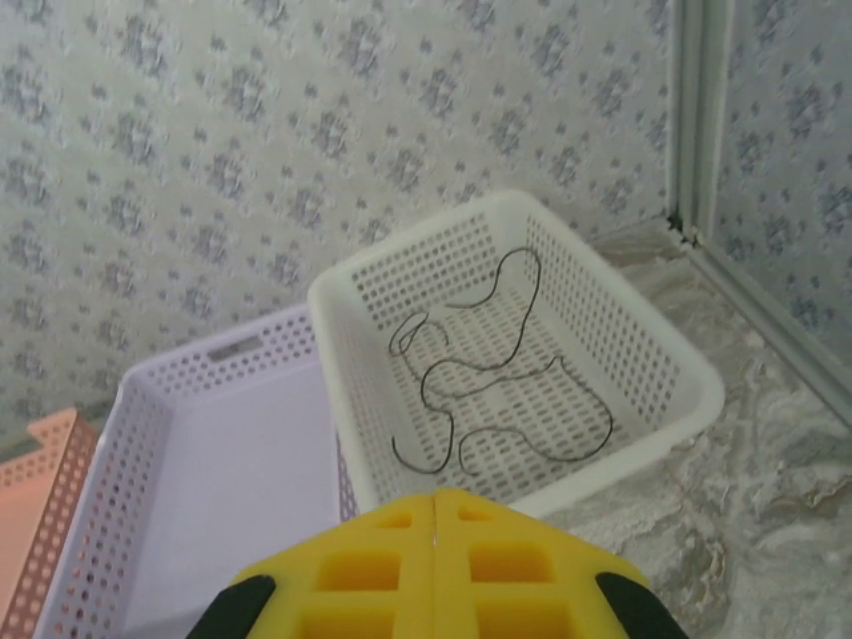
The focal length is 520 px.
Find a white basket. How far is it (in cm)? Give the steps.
Position in the image: (660, 389)
Edges: (340, 437), (639, 294)
Apparent size = √((639 - 340)² + (437 - 294)²) = 331 px
Actual size ≈ 26.5 cm
Distance = focal length · actual size / apparent size = 520 · 26.5 / 331 = 41.6 cm
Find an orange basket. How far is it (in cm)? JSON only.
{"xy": [28, 491], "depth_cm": 61.6}
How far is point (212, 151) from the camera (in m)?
0.511
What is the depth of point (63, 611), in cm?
42.2
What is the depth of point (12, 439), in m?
0.584
